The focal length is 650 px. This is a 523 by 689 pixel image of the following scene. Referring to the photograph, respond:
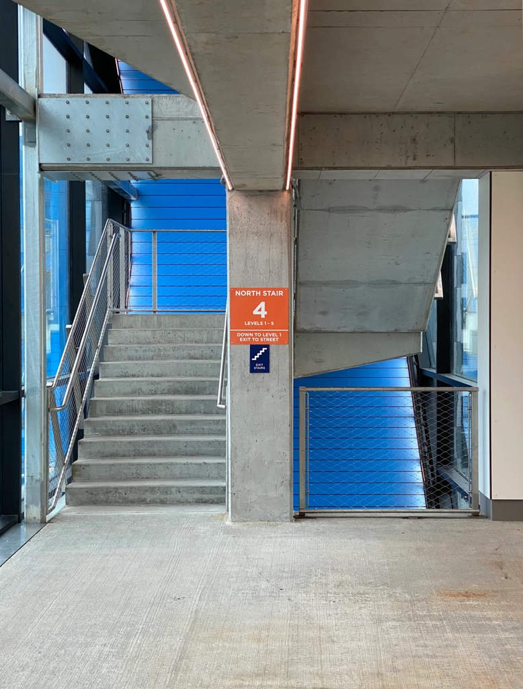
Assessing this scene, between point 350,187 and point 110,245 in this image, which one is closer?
point 350,187

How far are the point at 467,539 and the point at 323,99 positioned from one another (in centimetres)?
320

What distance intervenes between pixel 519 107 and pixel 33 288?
12.5 ft

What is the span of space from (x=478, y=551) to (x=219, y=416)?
8.97 ft

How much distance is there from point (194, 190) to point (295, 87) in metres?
7.07

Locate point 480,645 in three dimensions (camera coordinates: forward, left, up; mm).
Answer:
(3025, -1020, -1398)

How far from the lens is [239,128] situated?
3059mm

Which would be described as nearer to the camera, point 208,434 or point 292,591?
point 292,591

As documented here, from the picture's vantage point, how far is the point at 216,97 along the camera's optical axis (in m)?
2.61

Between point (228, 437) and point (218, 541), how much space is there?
0.85 metres

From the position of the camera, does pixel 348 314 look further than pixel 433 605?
Yes

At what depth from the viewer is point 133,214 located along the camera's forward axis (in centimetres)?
954

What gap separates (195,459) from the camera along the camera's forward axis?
5828 mm

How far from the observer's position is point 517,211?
491 centimetres

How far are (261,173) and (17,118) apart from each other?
2001 mm

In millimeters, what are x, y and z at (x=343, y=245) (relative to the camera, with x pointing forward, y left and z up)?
(6309, -798, 954)

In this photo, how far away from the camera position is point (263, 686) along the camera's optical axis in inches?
106

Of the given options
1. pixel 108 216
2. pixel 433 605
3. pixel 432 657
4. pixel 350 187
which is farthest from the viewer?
pixel 108 216

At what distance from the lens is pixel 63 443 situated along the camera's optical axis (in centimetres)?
619

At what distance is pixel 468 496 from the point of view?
17.2ft

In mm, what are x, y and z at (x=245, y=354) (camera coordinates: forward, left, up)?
(4977, 126, -80)

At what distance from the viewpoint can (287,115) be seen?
9.48 feet

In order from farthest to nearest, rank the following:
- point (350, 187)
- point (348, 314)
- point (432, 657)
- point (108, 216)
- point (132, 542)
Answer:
point (108, 216)
point (348, 314)
point (350, 187)
point (132, 542)
point (432, 657)
